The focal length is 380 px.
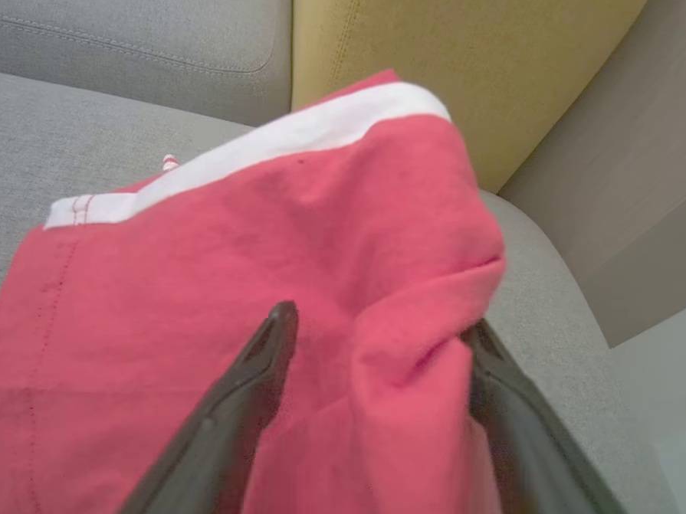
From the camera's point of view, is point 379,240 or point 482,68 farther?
point 482,68

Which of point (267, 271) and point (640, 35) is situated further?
point (640, 35)

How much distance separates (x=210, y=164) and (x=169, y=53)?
0.392 metres

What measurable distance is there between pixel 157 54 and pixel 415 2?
0.282 metres

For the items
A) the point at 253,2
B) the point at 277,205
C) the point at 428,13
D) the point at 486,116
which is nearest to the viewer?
the point at 277,205

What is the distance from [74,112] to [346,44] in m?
0.247

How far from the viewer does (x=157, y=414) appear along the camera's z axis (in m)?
0.114

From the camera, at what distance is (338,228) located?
0.369 feet

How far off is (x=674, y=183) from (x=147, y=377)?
1.450 ft

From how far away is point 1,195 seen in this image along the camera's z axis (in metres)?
0.219

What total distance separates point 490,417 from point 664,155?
411 mm

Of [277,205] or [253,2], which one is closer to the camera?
[277,205]

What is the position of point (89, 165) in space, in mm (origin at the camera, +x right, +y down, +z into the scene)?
(-164, -59, 256)

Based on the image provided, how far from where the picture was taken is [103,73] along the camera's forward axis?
0.425 m

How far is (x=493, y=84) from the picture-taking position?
406mm

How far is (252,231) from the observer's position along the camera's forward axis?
0.125 m

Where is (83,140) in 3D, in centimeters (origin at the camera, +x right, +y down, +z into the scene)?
(-17.7, -8.0, 27.2)

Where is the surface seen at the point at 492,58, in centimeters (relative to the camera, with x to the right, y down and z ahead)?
(15.2, -20.1, 38.4)

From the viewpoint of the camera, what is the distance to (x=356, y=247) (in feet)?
0.353

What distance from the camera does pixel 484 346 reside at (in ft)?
0.286

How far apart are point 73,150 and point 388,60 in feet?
0.940

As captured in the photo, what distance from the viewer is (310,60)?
1.454 ft

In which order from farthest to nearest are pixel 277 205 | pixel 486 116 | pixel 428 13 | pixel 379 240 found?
pixel 486 116, pixel 428 13, pixel 277 205, pixel 379 240
